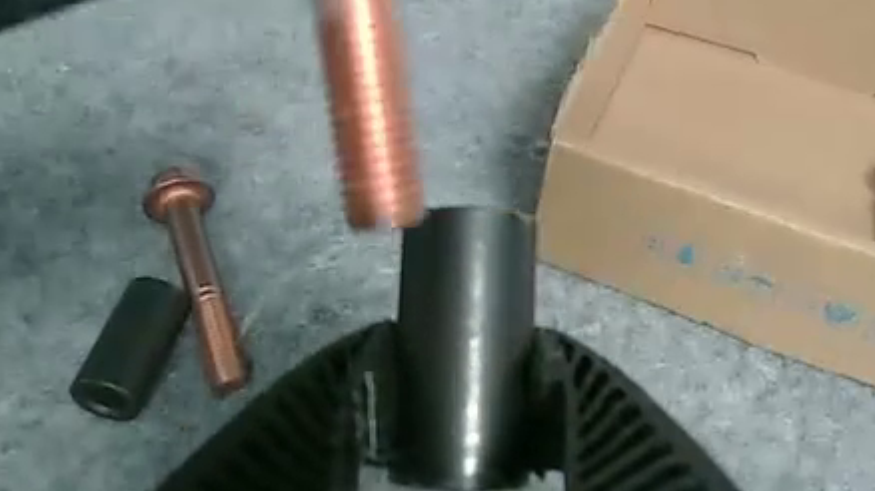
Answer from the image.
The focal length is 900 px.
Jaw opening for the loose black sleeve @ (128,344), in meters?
0.018 m
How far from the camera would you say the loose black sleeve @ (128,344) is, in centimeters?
23.0 cm
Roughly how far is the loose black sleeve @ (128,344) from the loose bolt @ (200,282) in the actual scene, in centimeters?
2.7 cm
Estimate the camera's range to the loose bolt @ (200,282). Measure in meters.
0.251 m
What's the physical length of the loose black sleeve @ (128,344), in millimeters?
38 mm
